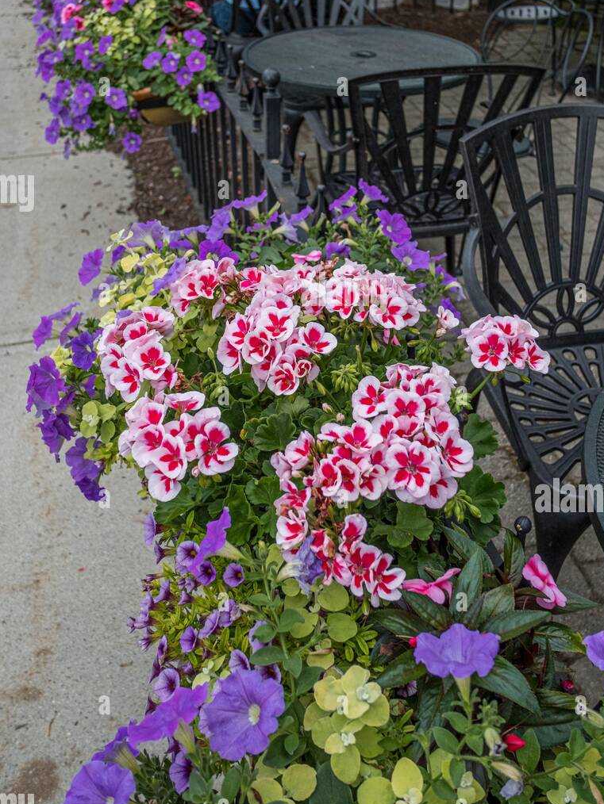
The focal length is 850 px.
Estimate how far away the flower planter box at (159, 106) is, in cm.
377.1
